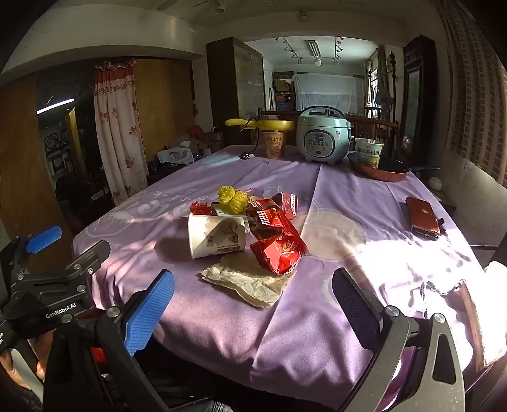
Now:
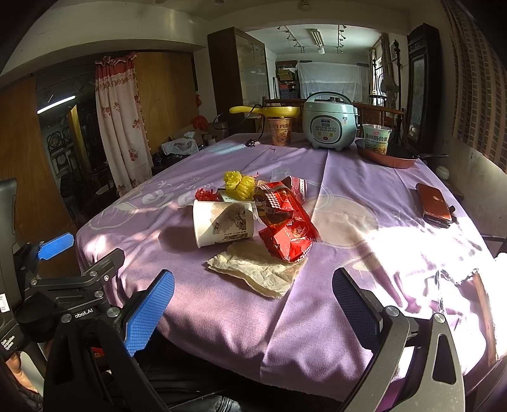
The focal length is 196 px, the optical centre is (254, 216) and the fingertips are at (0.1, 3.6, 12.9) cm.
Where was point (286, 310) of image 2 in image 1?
[274, 319]
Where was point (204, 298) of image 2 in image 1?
[198, 307]
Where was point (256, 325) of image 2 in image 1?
[246, 332]
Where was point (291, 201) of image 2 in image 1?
[281, 217]
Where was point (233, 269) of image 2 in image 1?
[225, 281]
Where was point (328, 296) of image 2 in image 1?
[315, 306]
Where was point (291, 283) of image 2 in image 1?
[280, 294]
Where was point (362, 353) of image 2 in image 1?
[346, 360]
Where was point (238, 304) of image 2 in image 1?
[230, 313]
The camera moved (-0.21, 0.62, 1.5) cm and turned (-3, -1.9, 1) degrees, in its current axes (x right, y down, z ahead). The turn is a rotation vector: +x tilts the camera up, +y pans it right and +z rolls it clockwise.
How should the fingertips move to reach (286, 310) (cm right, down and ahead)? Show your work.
In image 1: (274, 319)
Lens distortion: too large to triangulate
Estimated depth ≈ 18.1 cm
Right of the camera ≈ 3.2 cm
Down from the camera ≈ 9.6 cm
From the fingertips = (right, down, depth) - fingertips = (3.2, 9.6, 18.1) - (0.1, 3.6, 12.9) = (3.1, 6.0, 5.2) cm
If I closed now, would that point be between the fingertips? no
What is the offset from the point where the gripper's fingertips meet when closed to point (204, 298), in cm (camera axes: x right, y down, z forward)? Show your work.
In image 1: (198, 307)
Lens distortion: too large to triangulate
Estimated depth ≈ 20.2 cm
Right of the camera ≈ -5.7 cm
Down from the camera ≈ 9.3 cm
From the fingertips = (right, down, depth) - fingertips = (-5.7, 9.3, 20.2) - (0.1, 3.6, 12.9) = (-5.8, 5.7, 7.3) cm
If I closed now, would that point be between the fingertips? no
